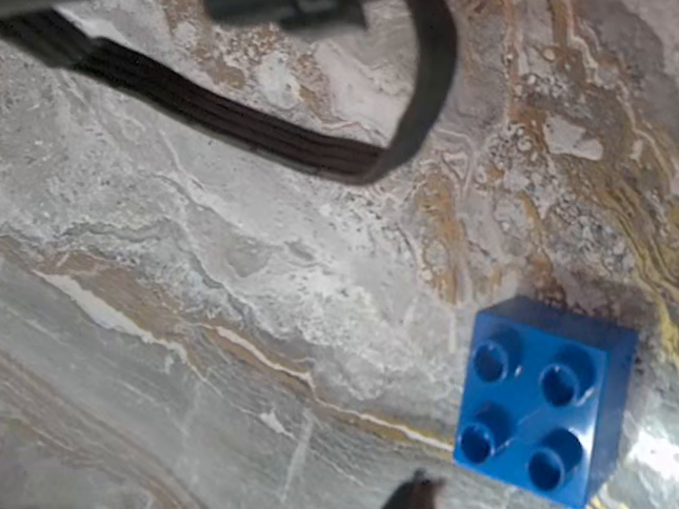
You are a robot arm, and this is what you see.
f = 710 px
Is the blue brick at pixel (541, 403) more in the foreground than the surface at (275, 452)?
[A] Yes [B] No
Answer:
[A] Yes
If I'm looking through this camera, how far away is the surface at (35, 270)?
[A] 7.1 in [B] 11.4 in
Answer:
[B] 11.4 in
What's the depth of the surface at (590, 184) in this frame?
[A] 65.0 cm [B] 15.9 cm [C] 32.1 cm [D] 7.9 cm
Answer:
[B] 15.9 cm
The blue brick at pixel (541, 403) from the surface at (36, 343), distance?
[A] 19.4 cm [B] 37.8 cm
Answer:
[A] 19.4 cm
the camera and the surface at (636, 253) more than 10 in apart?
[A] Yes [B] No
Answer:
[B] No
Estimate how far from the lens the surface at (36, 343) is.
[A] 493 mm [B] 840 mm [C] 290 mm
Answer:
[C] 290 mm
